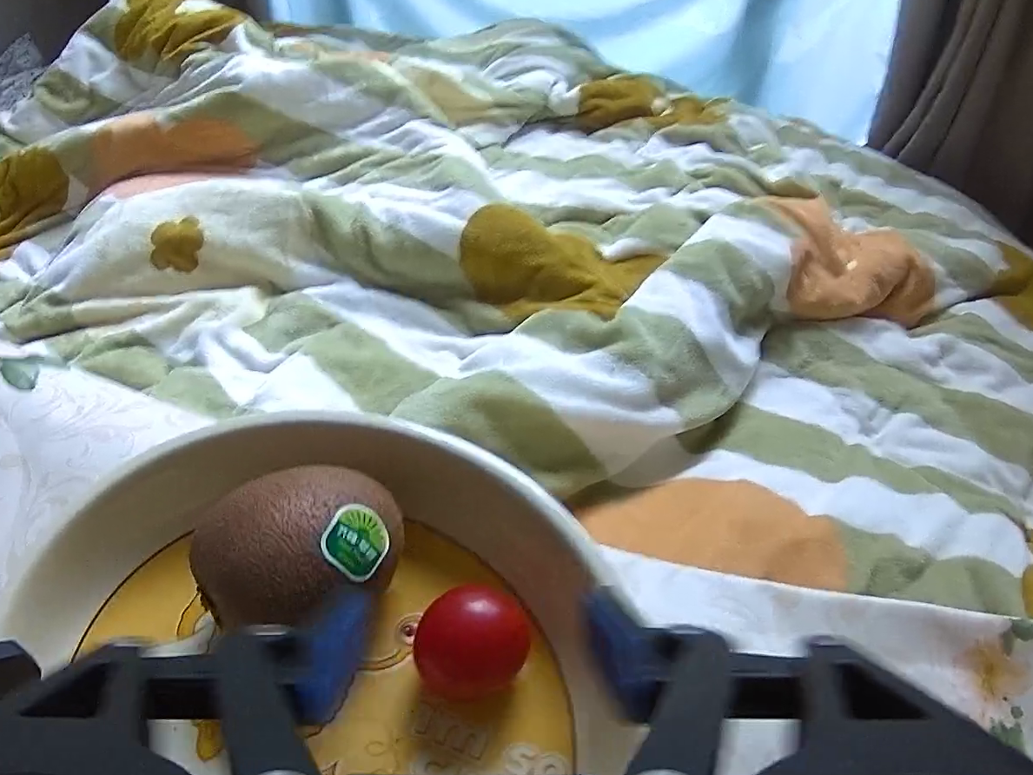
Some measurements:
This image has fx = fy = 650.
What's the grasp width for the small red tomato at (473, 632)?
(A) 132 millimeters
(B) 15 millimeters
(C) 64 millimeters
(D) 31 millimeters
(D)
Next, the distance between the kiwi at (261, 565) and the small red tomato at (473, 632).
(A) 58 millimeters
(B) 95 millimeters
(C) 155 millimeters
(A)
